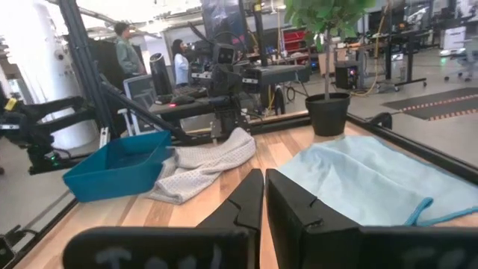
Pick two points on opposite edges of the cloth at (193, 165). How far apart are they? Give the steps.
Actual size ≈ 28.4 cm
Edge pixels: (149, 195), (245, 131)
Size in the image = √((245 - 149)² + (195 - 131)²) = 115 px
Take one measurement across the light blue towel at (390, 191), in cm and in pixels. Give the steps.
Actual size ≈ 26.6 cm
Edge pixels: (304, 150), (448, 219)
Size in the image = √((448 - 304)² + (219 - 150)²) = 160 px
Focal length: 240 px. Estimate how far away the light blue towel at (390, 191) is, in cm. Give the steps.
Depth = focal length · actual size / size in the image = 240 · 26.6 / 160 = 39.9 cm
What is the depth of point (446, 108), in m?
3.129
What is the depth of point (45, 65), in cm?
348.6
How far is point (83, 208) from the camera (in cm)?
50.0
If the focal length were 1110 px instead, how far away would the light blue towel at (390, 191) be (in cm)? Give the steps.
Depth = focal length · actual size / size in the image = 1110 · 26.6 / 160 = 184.5 cm
